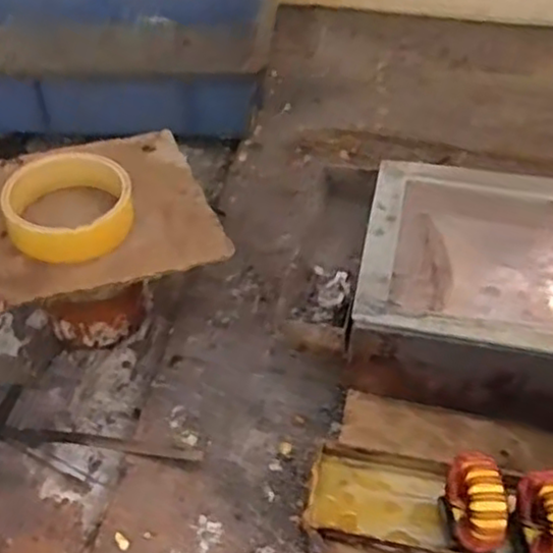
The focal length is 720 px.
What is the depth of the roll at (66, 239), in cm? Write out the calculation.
Edges: (0, 208), (134, 208)
Physical size: about 9.1 cm
Apparent size = 134 - 0 = 134 px
Depth = focal length * physical size / apparent size = 720 * 9.1 / 134 = 48.9 cm
